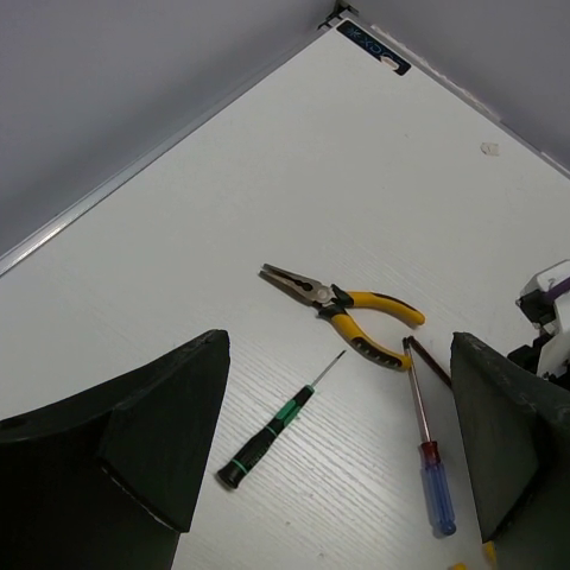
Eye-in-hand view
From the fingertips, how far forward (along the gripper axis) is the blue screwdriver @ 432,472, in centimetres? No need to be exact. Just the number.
5

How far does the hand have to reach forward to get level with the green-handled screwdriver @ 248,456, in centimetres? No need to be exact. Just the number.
4

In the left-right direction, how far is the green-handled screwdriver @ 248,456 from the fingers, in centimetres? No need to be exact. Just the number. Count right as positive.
-7

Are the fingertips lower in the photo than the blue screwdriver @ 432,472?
no

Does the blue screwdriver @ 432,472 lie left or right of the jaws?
right

